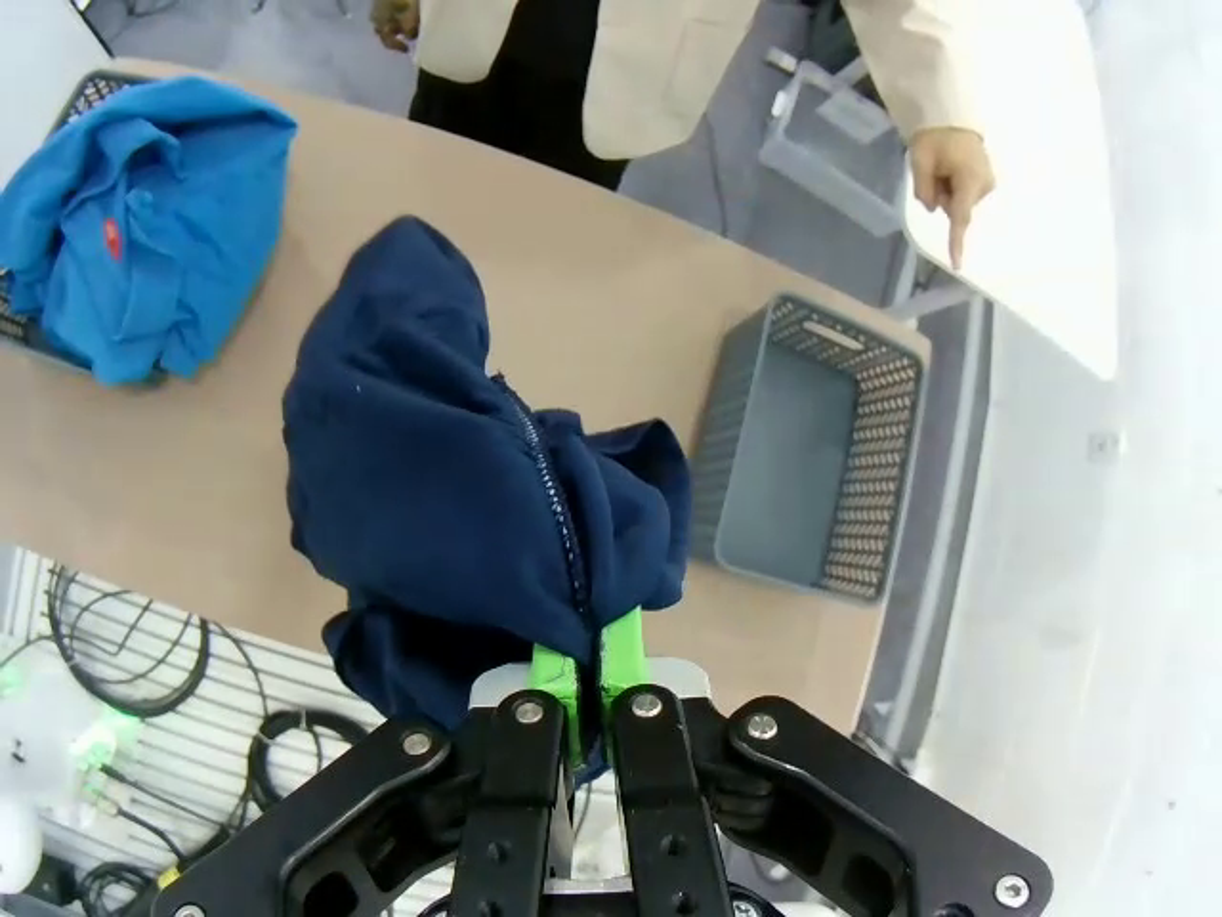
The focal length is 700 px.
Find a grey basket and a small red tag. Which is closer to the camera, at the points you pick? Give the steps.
Grey basket: pixel (808, 430), depth: about 84.6 cm
Small red tag: pixel (107, 224), depth: about 44.1 cm
Depths: 44.1 < 84.6
Closer to the camera: small red tag
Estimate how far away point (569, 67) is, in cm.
77.0
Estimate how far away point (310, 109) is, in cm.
68.3
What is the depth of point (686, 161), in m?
1.840
